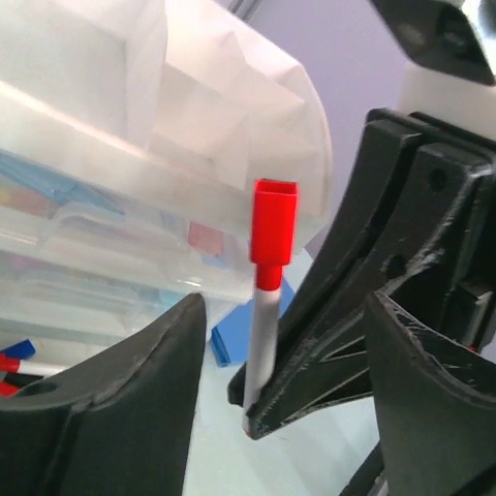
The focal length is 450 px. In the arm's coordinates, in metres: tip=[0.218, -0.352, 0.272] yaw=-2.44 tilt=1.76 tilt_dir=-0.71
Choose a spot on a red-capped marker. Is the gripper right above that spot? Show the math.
Red-capped marker: pixel (274, 207)
Going straight down, the gripper lands at: (277, 310)
Gap right in the image ≈ -0.025 m
Gap up in the image ≈ -0.001 m
Image right, in the arm's axes = (cos(yaw), sin(yaw)) = (cos(-2.44), sin(-2.44)) = (-0.764, -0.645)
Image up, in the arm's axes = (-sin(yaw), cos(yaw)) = (0.645, -0.764)
Move = gap right * image right + gap up * image up = -0.025 * (-0.764, -0.645) + (-0.001) * (0.645, -0.764) = (0.018, 0.017) m
Goal = tip + move = (0.218, -0.352) + (0.018, 0.017) = (0.236, -0.335) m
Length of the move = sqrt(0.018^2 + 0.017^2) = 0.025 m
Lined up (within 0.02 m)? 0.025 >= 0.02, so no
